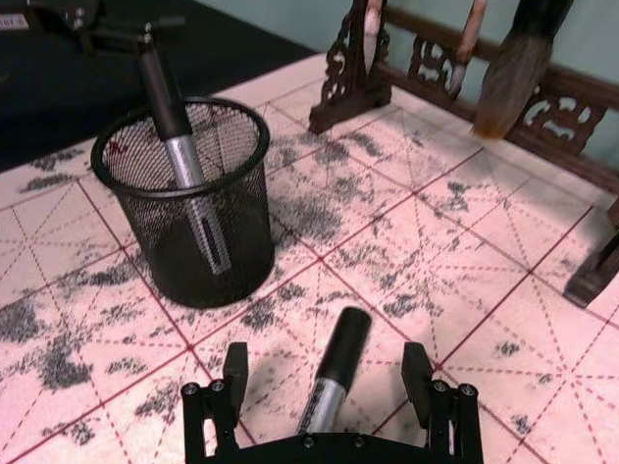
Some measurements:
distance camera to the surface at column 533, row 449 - 18.6 cm
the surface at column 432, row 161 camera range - 34.4 cm
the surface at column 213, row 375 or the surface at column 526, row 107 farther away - the surface at column 526, row 107
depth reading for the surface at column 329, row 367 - 19.8 cm
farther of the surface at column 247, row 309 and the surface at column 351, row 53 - the surface at column 351, row 53
